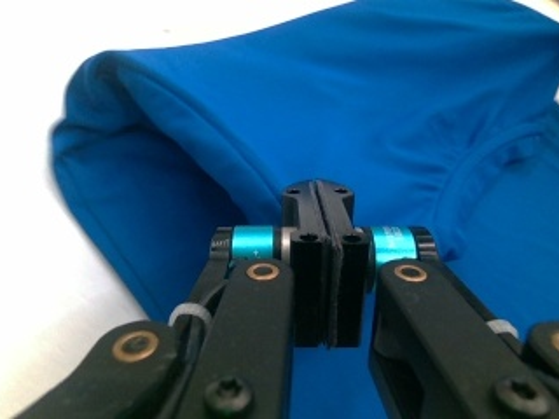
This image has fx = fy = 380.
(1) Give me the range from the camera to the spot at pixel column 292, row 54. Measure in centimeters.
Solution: 19.7cm
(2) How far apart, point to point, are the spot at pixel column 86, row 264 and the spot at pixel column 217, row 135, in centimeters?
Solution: 6.9cm
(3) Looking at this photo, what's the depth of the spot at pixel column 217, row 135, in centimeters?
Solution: 13.1cm
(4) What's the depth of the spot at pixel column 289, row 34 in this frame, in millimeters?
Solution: 205mm
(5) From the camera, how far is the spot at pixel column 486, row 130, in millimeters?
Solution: 235mm
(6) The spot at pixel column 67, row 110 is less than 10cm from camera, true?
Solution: no
